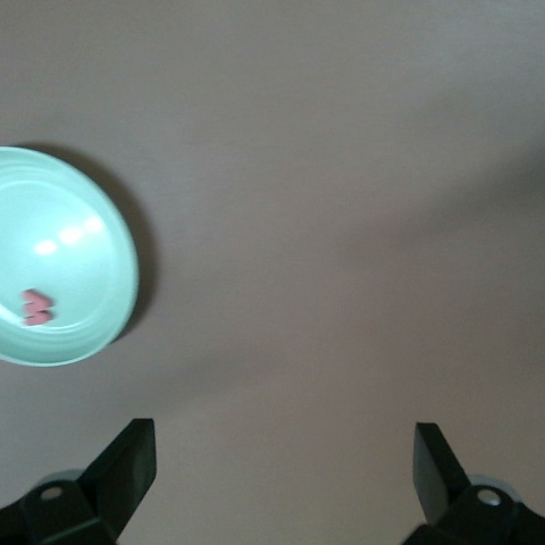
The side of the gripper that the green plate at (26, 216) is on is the left.
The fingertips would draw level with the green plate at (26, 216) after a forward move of 23.8 centimeters.
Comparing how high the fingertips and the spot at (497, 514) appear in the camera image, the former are higher.
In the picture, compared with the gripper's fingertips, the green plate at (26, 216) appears higher.
